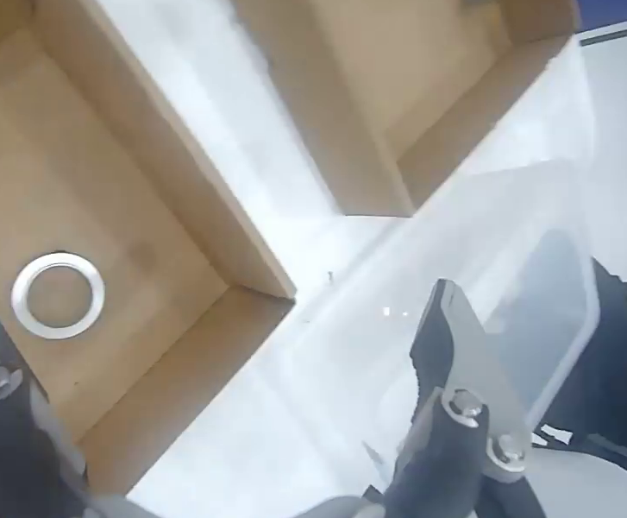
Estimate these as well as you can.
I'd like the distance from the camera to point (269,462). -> It's about 0.335 m away.
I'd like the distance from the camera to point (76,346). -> It's about 0.227 m away.
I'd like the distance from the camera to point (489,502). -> It's about 0.086 m away.
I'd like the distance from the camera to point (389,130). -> It's about 0.378 m away.
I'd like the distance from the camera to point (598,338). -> It's about 1.160 m away.
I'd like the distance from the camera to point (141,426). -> It's about 0.219 m away.
